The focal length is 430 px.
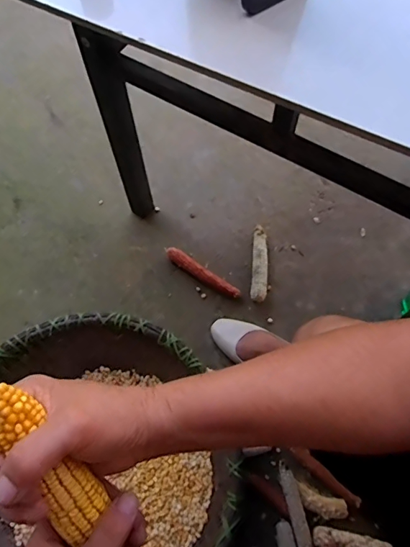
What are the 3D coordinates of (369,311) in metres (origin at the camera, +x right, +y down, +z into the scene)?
(0.346, 0.079, 0.906)

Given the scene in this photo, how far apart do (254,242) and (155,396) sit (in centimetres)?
68.0

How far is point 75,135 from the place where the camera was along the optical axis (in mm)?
1081

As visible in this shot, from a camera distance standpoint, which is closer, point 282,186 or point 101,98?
point 101,98

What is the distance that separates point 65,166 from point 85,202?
120 mm

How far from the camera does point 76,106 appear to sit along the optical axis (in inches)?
43.31

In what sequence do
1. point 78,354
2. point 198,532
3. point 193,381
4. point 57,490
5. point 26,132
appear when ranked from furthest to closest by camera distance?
point 26,132, point 78,354, point 198,532, point 193,381, point 57,490

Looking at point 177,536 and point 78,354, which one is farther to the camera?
point 78,354

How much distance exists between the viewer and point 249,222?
983 mm

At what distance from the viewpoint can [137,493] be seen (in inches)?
28.70

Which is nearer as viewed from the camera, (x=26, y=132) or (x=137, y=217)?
(x=137, y=217)

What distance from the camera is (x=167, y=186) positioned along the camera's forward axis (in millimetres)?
1016

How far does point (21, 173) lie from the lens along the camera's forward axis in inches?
42.00

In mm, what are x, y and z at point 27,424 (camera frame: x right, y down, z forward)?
(-100, 85, 243)

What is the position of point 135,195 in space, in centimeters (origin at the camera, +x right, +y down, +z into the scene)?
(-15.3, -17.2, 94.6)

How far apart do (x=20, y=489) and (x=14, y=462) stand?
16 millimetres

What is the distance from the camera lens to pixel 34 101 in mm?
1144

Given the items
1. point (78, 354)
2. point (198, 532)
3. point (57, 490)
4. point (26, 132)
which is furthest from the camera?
point (26, 132)

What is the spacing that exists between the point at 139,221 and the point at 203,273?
0.679ft

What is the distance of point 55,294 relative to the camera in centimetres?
91.8

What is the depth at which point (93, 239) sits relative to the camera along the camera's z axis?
3.200ft

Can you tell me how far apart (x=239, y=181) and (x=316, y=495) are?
671 mm
